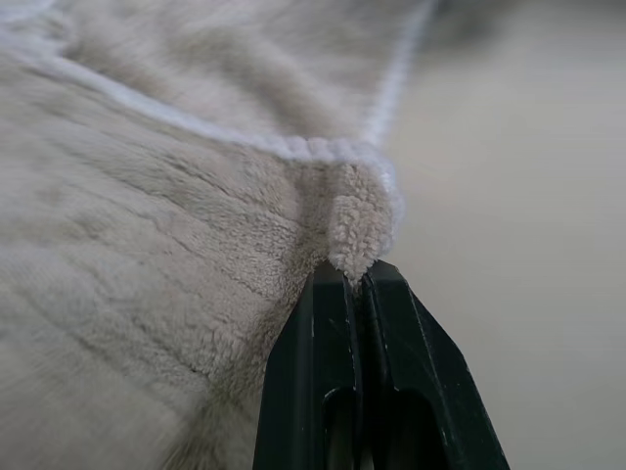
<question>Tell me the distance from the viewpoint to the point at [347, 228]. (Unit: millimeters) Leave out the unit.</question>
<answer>89</answer>
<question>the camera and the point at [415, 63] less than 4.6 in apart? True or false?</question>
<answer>false</answer>
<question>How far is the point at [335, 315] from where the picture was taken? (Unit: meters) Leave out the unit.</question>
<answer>0.068</answer>
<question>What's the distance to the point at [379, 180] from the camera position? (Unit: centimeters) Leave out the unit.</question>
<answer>9.9</answer>
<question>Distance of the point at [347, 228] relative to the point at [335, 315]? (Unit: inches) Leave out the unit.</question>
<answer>1.0</answer>
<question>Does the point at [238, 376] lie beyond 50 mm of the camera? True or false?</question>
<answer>true</answer>
